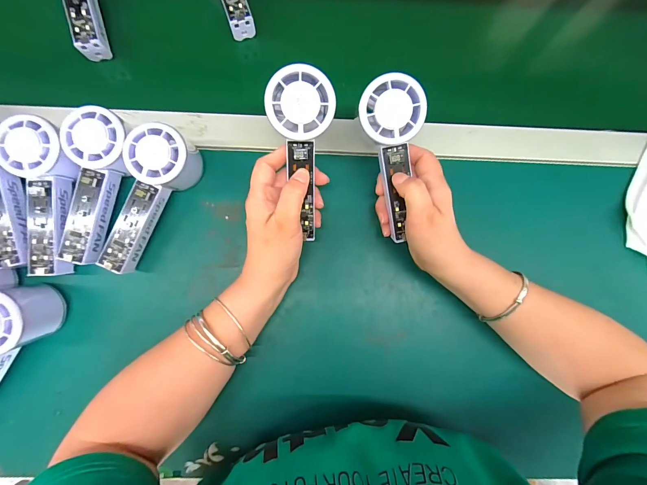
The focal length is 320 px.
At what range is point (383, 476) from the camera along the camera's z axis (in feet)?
0.727

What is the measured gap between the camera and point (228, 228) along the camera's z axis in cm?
35.5

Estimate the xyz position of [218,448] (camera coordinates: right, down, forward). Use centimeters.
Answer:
(-10.9, 21.5, 33.0)

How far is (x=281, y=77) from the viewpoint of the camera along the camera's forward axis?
25.5cm

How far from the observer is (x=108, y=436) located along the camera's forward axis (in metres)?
0.260

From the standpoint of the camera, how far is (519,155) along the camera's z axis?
447 mm

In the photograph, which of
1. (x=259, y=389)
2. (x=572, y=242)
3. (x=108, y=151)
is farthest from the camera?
(x=572, y=242)

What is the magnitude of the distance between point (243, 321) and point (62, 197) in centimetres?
22.7

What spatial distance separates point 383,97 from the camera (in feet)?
0.885

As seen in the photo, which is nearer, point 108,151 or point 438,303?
point 108,151

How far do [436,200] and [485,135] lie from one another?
0.256 metres

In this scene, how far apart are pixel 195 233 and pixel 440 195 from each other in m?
0.262

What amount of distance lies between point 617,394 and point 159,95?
0.598 m

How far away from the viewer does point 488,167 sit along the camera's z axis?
0.480m

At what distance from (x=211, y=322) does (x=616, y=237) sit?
0.467 metres

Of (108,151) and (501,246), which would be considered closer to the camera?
(108,151)

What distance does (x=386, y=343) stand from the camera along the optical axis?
0.354m

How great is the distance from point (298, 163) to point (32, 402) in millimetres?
366

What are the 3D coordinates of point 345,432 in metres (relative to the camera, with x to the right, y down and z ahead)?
(0.017, 0.148, 0.247)

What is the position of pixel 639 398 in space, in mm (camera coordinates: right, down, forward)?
(270, 133, 270)

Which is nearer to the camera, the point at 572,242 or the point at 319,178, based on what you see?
the point at 319,178

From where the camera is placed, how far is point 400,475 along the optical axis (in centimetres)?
21.7

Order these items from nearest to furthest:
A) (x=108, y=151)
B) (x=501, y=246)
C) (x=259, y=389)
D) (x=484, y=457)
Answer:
(x=484, y=457)
(x=108, y=151)
(x=259, y=389)
(x=501, y=246)
